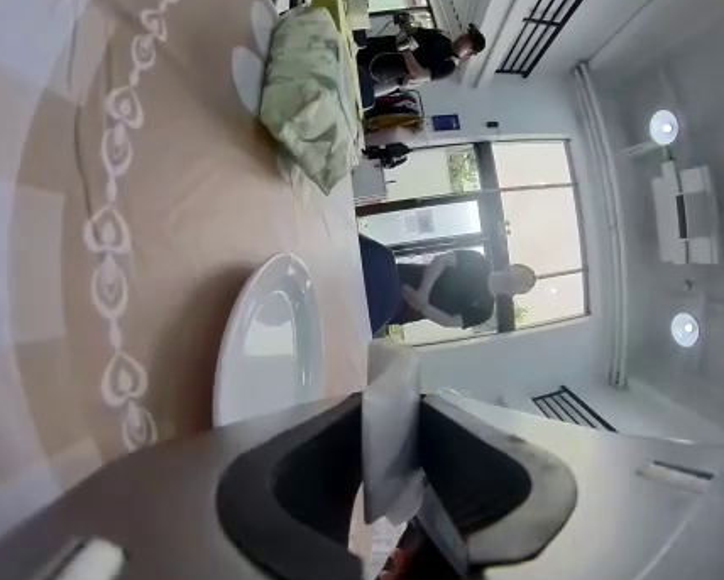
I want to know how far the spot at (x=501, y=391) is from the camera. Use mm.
3893
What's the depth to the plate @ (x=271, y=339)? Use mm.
167
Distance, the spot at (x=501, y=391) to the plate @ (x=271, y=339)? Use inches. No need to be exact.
189
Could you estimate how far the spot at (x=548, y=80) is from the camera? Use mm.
2910
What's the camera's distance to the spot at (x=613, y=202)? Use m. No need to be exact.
2.83
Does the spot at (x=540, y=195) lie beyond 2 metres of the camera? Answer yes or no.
yes
